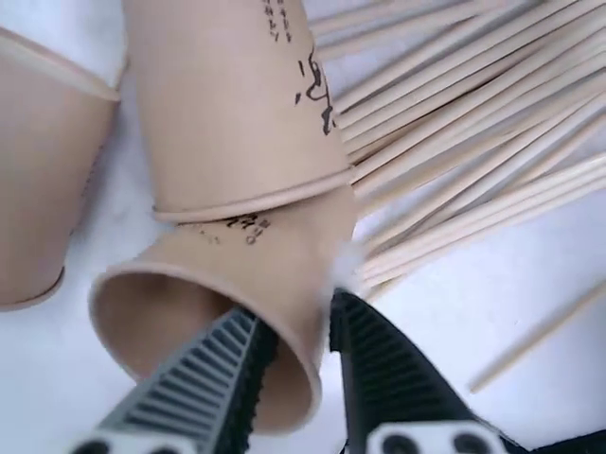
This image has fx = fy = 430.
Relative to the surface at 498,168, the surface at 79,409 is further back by 2.2 inches.
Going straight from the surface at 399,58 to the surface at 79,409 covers 9.8 inches.
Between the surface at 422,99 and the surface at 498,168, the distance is 1.8 inches.
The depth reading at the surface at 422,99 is 7.0 inches.
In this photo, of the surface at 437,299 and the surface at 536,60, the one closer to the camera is the surface at 536,60.
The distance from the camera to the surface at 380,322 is 4.5 inches.
